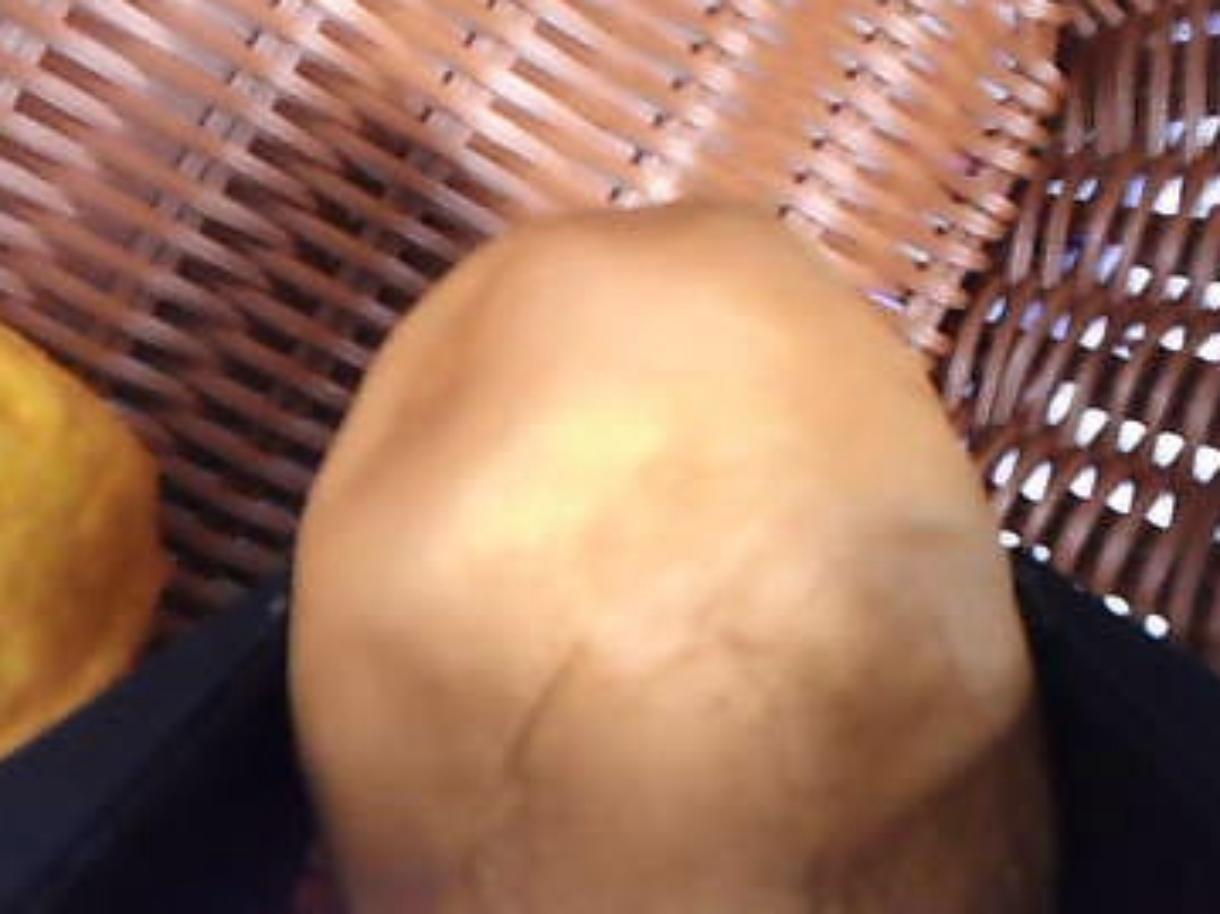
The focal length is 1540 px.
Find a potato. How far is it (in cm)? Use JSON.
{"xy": [657, 664], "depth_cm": 9.6}
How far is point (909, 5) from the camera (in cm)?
23.2
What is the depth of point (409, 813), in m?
0.099
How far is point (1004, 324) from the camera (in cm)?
23.8
